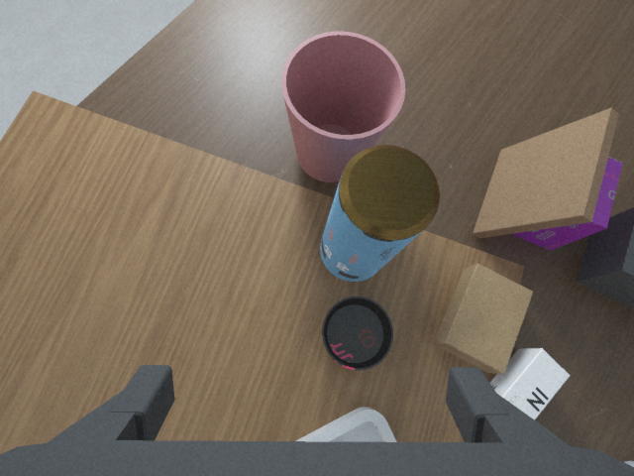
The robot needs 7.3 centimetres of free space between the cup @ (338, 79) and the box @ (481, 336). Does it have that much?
yes
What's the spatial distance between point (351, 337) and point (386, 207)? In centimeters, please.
14.3
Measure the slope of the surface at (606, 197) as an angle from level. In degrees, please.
0
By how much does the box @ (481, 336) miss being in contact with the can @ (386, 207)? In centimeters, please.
6.2
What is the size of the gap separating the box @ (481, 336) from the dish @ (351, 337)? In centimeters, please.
3.5
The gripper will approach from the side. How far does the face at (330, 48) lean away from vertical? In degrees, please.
7
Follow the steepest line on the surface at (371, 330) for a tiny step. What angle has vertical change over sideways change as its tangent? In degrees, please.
0
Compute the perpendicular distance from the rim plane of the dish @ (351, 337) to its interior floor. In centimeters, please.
1.2
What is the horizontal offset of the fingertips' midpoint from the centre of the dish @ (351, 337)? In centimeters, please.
5.2
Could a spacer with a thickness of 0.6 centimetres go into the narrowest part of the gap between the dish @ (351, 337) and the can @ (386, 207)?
yes
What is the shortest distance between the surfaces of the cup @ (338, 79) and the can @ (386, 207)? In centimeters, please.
2.3
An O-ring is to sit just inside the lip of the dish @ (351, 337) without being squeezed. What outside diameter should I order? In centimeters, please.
5.1
